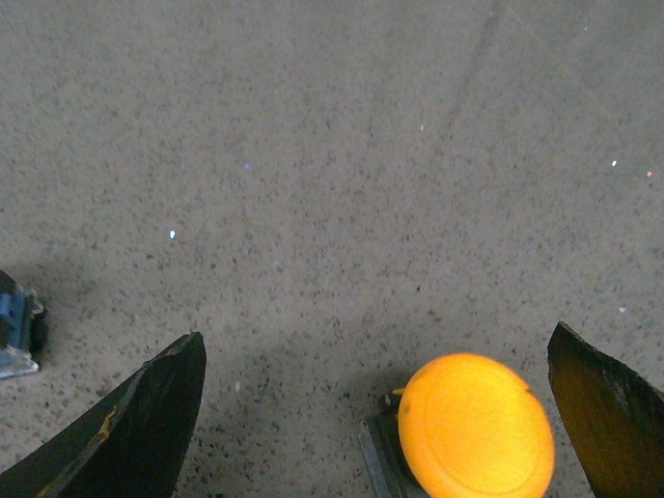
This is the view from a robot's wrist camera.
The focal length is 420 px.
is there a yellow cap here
yes
